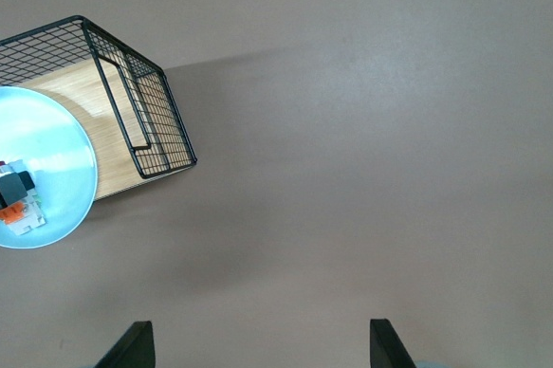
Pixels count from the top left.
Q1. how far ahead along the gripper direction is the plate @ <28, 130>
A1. Approximately 27.5 centimeters.

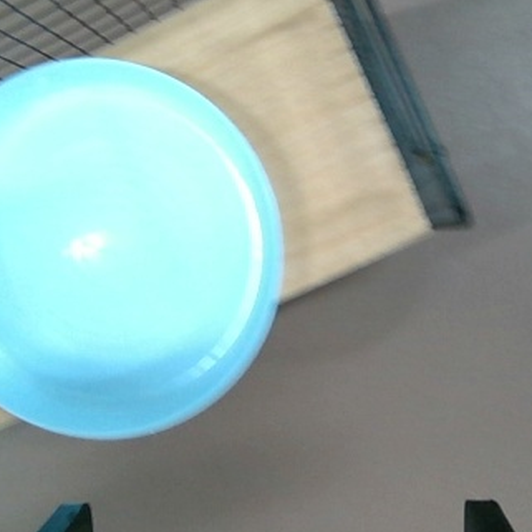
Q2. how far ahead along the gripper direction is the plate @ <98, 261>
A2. Approximately 17.3 centimeters.

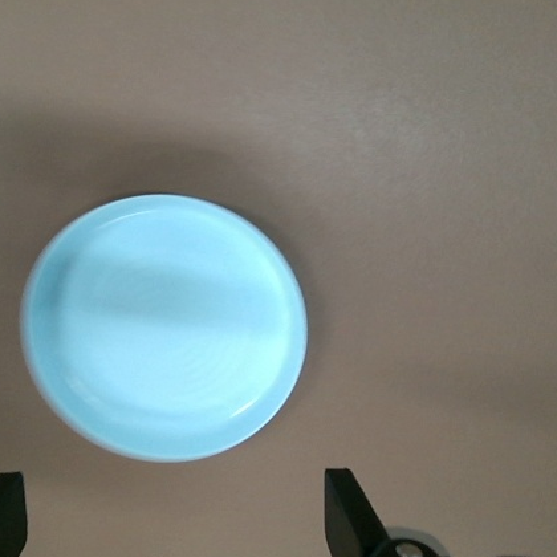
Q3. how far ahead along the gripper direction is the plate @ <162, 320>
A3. Approximately 18.6 centimeters.

